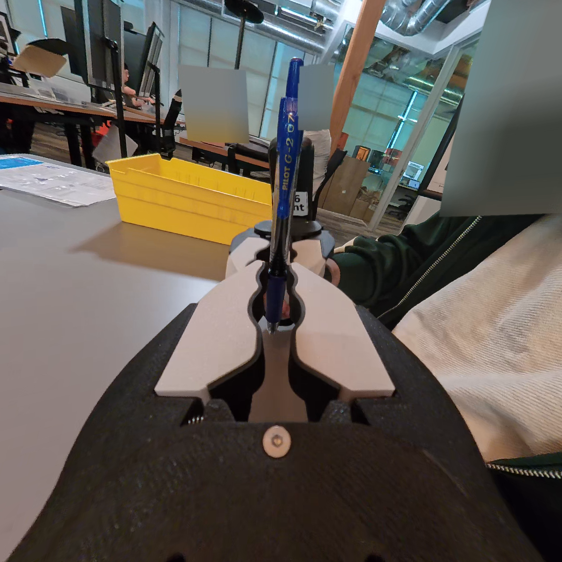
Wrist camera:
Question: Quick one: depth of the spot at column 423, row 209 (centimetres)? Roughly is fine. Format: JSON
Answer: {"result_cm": 278}

